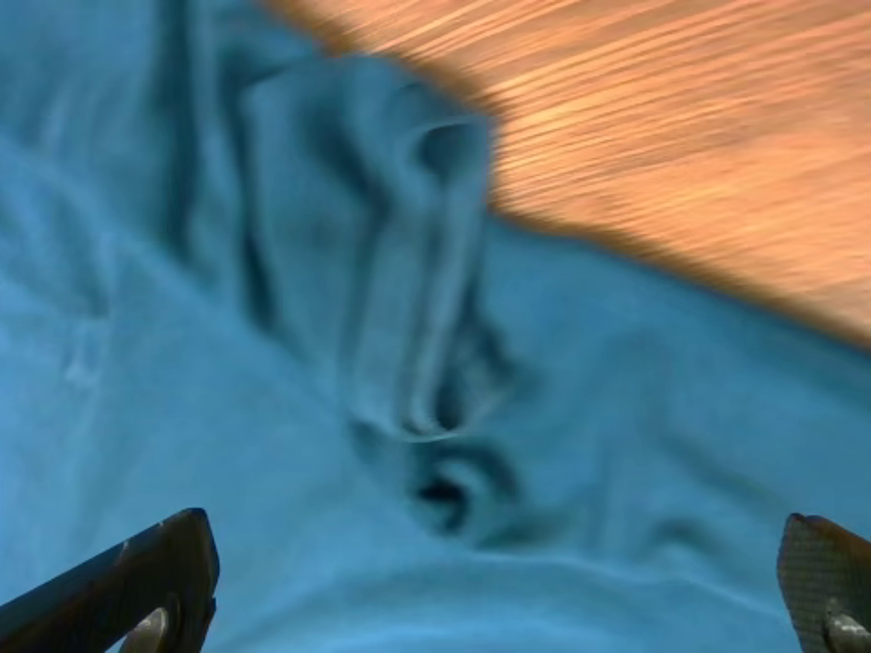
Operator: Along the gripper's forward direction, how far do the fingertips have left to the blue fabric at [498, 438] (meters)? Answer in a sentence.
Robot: Moving straight along its axis, the tool tip reaches the level of the blue fabric at [498, 438] after 0.110m.
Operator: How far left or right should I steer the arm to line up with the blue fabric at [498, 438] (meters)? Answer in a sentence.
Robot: Taken left-right from the claw, the blue fabric at [498, 438] is located 0.005m left.
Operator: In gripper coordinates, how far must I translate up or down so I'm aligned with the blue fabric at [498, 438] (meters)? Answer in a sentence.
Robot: The up/down offset of the blue fabric at [498, 438] from the tool axis, in the tool frame, is 0.058m down.
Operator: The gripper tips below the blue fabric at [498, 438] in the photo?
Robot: Yes.
